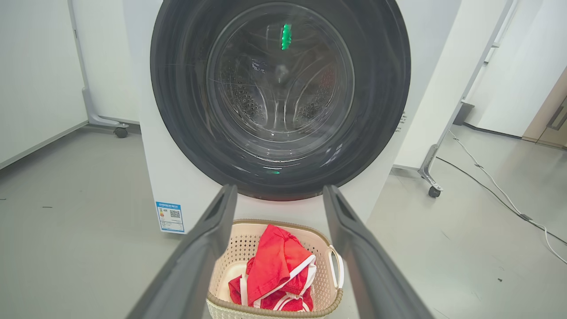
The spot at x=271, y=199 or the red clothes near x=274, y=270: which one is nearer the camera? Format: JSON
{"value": "red clothes near x=274, y=270"}
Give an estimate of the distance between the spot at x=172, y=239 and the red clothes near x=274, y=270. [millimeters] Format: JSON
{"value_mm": 301}
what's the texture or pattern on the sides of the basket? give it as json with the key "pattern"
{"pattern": "small holes"}
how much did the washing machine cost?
can't tell from the photo
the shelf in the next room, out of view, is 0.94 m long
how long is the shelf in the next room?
0.94 m
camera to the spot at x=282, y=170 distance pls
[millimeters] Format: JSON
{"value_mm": 477}
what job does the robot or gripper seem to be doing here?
doing laundry
